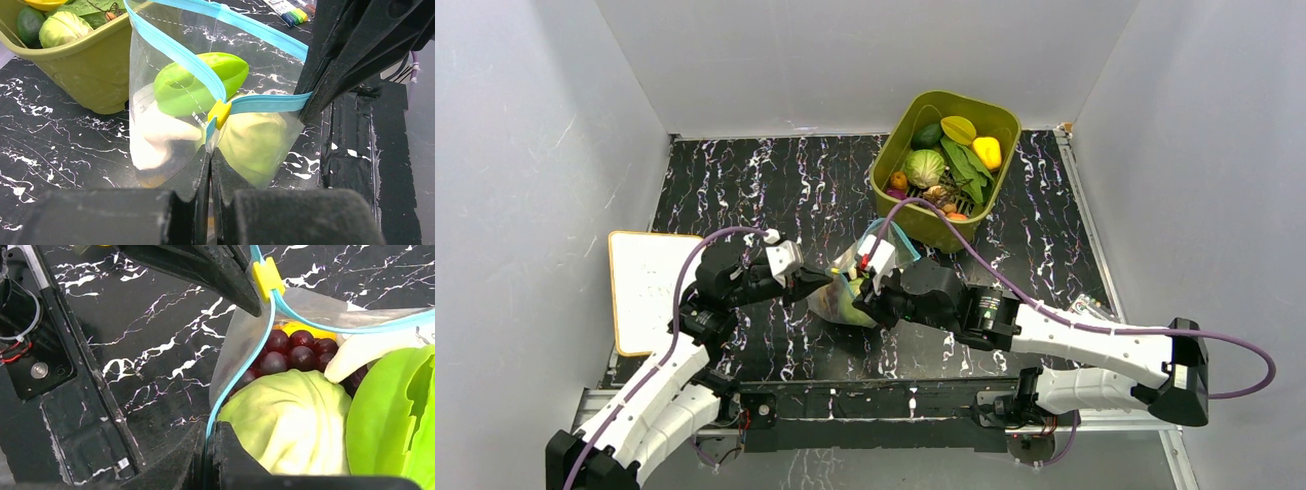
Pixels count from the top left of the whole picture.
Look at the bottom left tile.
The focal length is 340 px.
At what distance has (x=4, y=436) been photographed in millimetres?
375

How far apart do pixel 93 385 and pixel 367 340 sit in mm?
296

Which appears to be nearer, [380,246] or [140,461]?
[140,461]

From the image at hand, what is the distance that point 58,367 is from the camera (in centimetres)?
39.0

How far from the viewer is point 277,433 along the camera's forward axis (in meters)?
0.180

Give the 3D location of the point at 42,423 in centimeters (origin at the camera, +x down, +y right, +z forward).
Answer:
(6.3, -19.2, 37.6)

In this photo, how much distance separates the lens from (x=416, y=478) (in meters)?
0.147

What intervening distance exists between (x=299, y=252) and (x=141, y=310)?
0.661 feet

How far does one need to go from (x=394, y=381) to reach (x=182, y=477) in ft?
0.447

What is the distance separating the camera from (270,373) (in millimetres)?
220

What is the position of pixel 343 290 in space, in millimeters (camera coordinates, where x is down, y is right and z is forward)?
(-88, 145, 392)

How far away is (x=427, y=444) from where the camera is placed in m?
0.151

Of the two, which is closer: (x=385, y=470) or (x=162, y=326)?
(x=385, y=470)

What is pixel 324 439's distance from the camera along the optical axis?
0.180 m

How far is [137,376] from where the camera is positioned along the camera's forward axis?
15.05 inches

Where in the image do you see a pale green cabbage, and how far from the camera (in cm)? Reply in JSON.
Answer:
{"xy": [291, 420], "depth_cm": 18.2}
